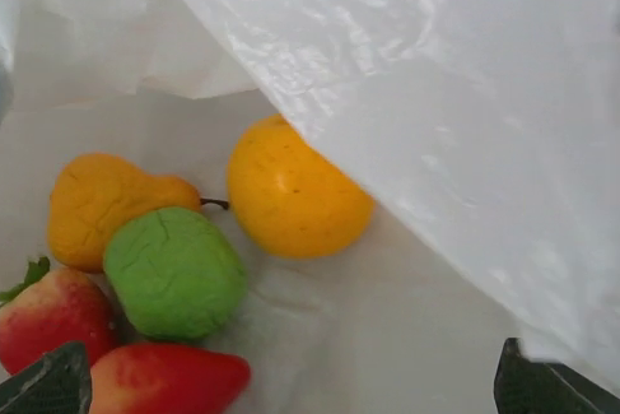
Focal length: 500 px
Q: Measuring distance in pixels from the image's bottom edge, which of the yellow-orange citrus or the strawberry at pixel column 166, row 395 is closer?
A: the strawberry
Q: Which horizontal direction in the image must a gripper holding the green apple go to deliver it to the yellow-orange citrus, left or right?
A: right
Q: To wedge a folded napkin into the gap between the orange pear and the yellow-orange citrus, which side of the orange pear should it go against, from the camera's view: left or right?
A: right
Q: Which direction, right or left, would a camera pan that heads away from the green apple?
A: right
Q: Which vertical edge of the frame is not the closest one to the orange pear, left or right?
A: right
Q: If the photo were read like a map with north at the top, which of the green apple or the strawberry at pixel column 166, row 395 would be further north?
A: the green apple
